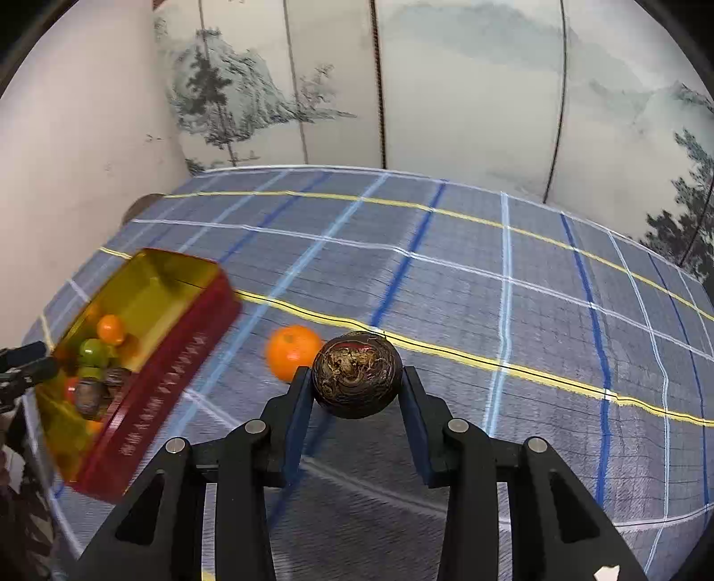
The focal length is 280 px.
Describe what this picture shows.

A black two-fingered gripper holds a dark brown round object above a grey checked cloth, with an orange fruit behind it and a red box with a gold inside holding more fruit-like items on the left.

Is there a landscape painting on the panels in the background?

Yes, there is.

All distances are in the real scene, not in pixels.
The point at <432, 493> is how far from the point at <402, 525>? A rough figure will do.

26 mm

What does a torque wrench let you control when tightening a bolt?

How much turning force is applied.

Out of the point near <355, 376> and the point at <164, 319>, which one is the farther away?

the point at <164, 319>

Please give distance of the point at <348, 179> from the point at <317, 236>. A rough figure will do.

184 mm

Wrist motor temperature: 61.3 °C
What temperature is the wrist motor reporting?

The wrist motor is reporting 61.3 °C.

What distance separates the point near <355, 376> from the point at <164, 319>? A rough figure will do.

245 mm

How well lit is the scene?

It is lit evenly enough to see the objects clearly, with no harsh shadows.

